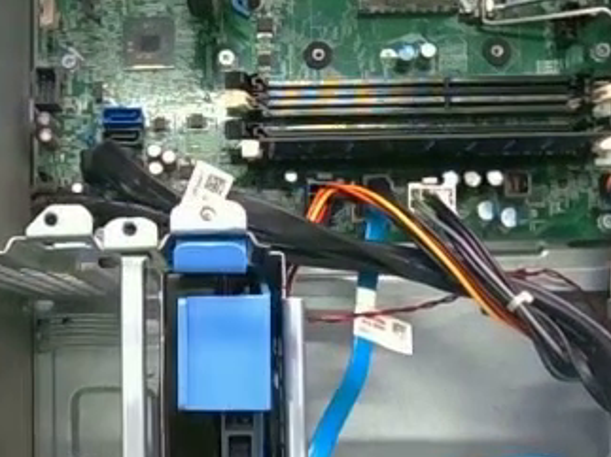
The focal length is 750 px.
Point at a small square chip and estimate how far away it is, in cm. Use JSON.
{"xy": [148, 34], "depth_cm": 31.7}
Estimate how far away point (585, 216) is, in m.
0.310
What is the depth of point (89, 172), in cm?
28.0
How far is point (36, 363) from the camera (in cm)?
32.6
